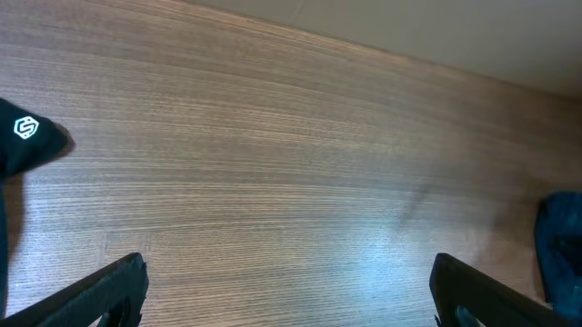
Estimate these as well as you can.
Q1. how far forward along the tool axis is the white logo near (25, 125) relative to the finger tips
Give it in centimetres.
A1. 16.9 cm

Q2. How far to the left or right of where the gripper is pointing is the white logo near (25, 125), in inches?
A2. Left: 9.0 in

